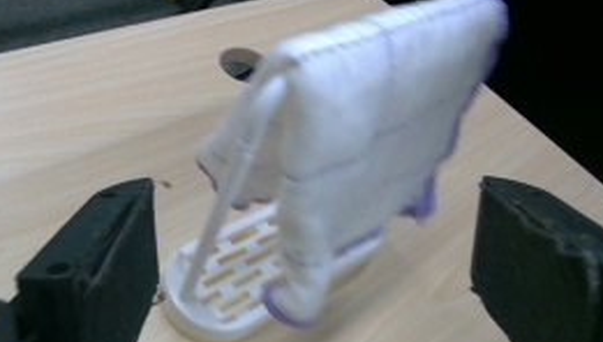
Give the depth of point [47, 33] relative to the camera. (in millimetres) No need to be exact. Format: JSON
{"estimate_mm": 1293}
What's the depth of point [456, 135] in this frame (millimetres)? No need to be exact. Format: JSON
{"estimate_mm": 255}
What is the depth value of point [176, 174] (millimetres)? No need to be exact. Format: JSON
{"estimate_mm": 359}
Point [597, 269] or point [308, 72]: which one is farther away from the camera? Format: JSON
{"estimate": "point [308, 72]"}
depth check: point [144, 93] vs point [294, 209], which is farther
Format: JSON
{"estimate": "point [144, 93]"}
How far is point [456, 135] located from point [294, 209] (millimetres)? No need to be exact. Format: JSON
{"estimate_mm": 106}
